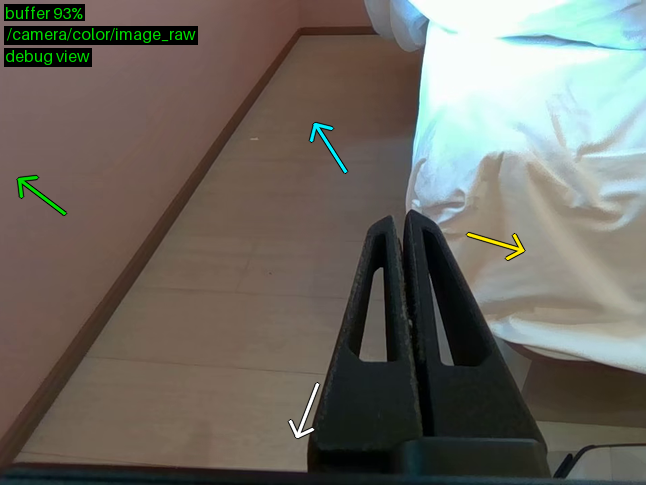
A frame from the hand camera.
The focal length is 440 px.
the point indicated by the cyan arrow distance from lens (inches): 64.5
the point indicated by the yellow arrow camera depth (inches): 17.2
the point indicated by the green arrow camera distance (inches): 31.7
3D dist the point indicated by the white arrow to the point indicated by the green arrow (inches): 25.5
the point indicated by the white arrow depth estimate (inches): 29.9
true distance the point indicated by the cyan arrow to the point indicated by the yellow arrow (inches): 51.1
